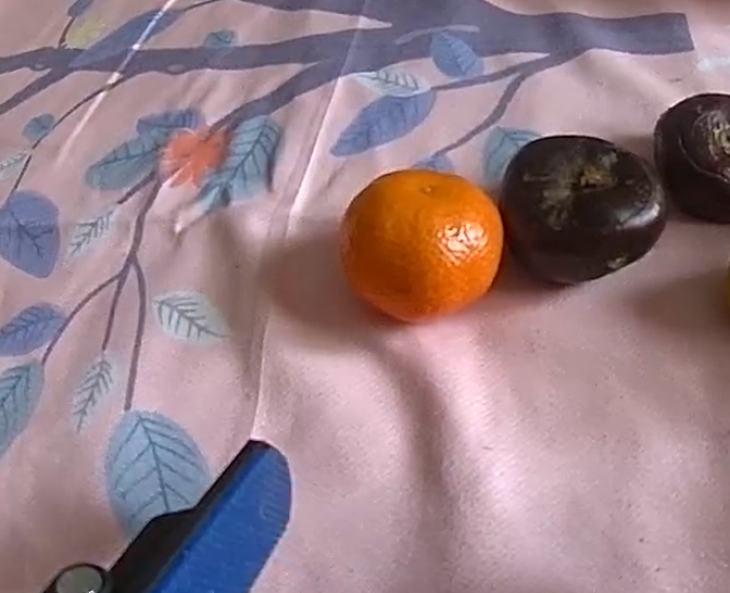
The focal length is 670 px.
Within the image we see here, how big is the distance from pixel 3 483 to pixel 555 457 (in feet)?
0.478

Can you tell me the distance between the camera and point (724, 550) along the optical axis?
0.385 ft

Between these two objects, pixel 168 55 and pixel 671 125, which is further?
pixel 168 55

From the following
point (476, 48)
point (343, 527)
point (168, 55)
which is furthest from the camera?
point (168, 55)

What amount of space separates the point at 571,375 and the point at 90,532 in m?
0.124

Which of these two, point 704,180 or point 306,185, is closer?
point 704,180

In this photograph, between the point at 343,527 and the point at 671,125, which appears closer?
the point at 343,527

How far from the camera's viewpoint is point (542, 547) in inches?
5.05

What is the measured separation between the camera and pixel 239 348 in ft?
0.555

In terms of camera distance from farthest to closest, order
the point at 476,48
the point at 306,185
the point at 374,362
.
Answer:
the point at 476,48, the point at 306,185, the point at 374,362

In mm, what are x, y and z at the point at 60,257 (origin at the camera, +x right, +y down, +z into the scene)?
(-101, -11, 203)

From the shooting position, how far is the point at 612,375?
146mm

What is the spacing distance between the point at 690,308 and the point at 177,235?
145mm

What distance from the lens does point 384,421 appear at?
0.151 metres

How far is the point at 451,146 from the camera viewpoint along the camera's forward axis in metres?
0.195

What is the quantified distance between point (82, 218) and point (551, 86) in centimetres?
16.2

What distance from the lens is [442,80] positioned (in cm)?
21.2

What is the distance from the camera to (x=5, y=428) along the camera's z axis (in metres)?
0.170

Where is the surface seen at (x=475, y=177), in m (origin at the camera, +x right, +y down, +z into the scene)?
(0.031, -0.034, 0.188)

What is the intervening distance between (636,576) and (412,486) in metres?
0.051

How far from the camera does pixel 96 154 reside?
23.0cm

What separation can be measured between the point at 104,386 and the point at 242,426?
4.4 cm

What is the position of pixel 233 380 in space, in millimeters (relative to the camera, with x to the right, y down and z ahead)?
(-34, 21, 165)
